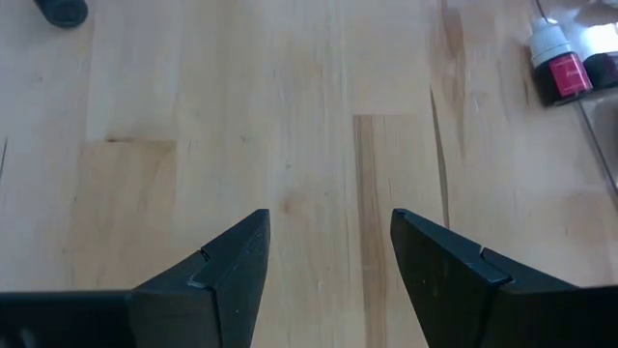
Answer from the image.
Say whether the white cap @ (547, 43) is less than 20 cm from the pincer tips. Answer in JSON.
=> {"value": true}
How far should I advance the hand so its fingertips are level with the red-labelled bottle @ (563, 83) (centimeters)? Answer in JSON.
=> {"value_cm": 7.0}
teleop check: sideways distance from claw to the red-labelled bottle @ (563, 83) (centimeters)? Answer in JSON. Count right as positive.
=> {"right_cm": 12.0}
